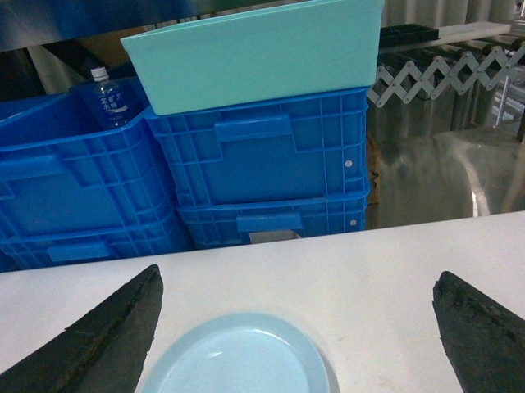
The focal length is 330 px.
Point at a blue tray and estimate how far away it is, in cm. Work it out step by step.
Location: (239, 356)
Opposite edges: (165, 352), (318, 352)
Size in pixels = 318 - 165 = 153 px
Actual size ≈ 16.9 cm
Depth = focal length * actual size / size in pixels = 330 * 16.9 / 153 = 36.5 cm
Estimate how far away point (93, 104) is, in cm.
82.9
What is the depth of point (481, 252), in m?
0.442
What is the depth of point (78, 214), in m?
0.518
